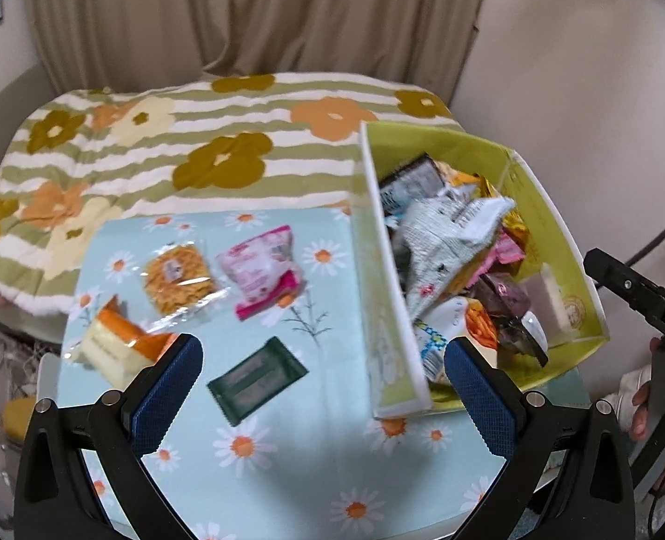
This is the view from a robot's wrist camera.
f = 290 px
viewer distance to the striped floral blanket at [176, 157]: 69.4 centimeters.
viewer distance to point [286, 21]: 88.1 centimeters.
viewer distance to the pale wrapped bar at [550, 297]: 26.7 centimeters.
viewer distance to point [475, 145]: 34.3 centimeters.
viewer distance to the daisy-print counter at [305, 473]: 22.8 centimeters.
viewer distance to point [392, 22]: 92.0 centimeters.
